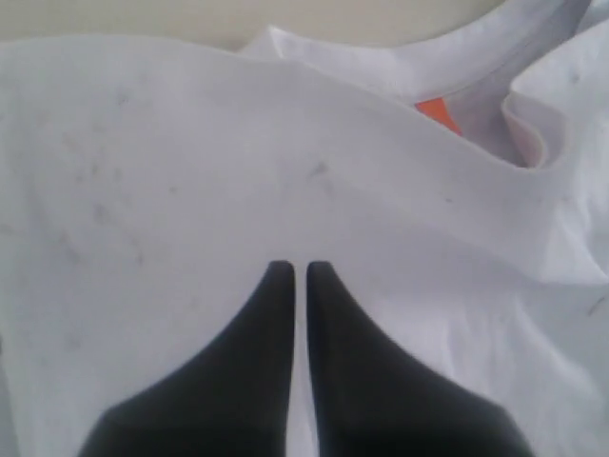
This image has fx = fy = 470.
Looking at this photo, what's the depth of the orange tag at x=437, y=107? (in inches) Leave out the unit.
8.4
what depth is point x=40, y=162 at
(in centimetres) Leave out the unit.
16.3
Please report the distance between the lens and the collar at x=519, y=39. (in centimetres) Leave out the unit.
22.4
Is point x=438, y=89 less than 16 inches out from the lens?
Yes.
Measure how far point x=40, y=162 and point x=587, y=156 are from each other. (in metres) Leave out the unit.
0.248
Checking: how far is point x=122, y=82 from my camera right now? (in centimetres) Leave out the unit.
17.0
